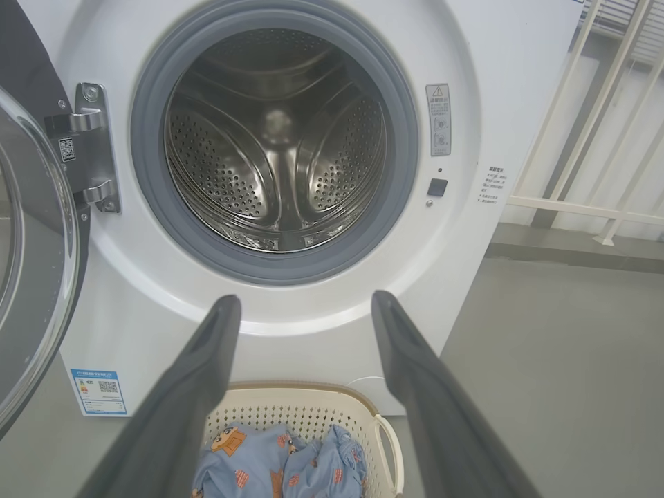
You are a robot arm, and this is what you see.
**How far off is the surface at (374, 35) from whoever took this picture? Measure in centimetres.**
About 36 centimetres.

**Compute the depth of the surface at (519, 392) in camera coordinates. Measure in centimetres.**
79 centimetres, roughly.

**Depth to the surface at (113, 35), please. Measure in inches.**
About 13 inches.

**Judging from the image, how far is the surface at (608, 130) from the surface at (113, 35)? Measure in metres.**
1.81 metres

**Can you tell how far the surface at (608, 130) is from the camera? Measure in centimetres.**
About 146 centimetres from the camera.

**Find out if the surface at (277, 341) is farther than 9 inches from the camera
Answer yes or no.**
Yes.

